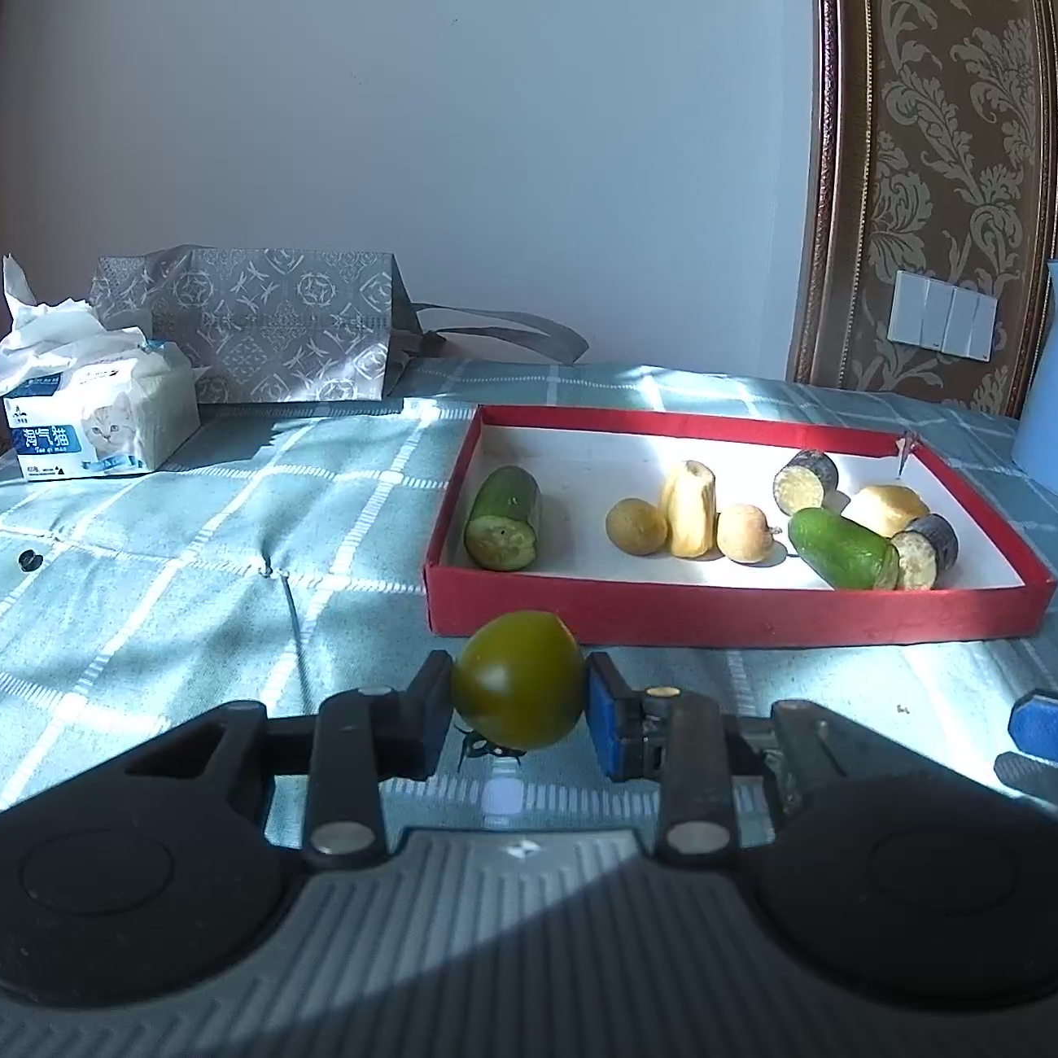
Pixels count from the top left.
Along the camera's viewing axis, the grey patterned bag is 44 cm out.
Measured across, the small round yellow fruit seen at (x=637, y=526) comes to 3 cm.
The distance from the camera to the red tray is 23 cm.
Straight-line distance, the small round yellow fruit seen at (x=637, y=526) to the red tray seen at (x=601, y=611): 7 cm.
